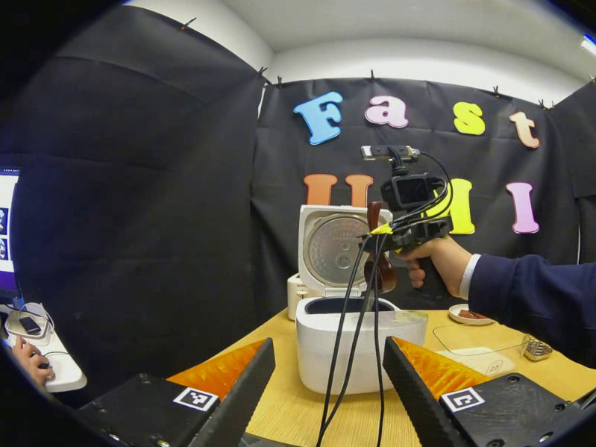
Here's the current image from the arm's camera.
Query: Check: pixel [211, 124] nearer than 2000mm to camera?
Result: yes
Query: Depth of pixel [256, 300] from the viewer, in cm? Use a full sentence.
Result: From the viewpoint of this photo, pixel [256, 300] is 110.8cm away.
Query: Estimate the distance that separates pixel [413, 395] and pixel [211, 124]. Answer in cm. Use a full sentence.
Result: The real-world distance between pixel [413, 395] and pixel [211, 124] is approximately 111.7cm.
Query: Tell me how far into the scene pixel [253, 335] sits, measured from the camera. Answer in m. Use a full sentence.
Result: Pixel [253, 335] sits 0.599m from the camera.
